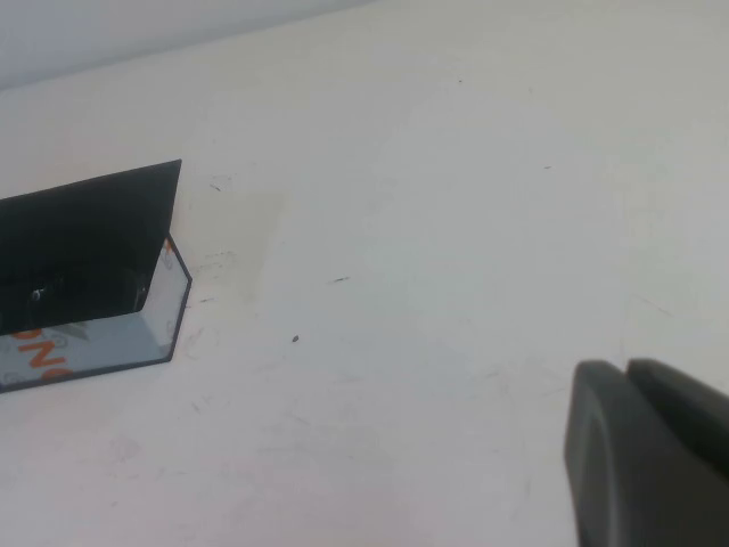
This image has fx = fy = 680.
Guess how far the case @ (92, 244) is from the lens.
37.4 cm, roughly.
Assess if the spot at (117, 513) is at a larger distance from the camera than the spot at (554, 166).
No
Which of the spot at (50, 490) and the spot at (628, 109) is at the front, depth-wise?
I'd say the spot at (50, 490).
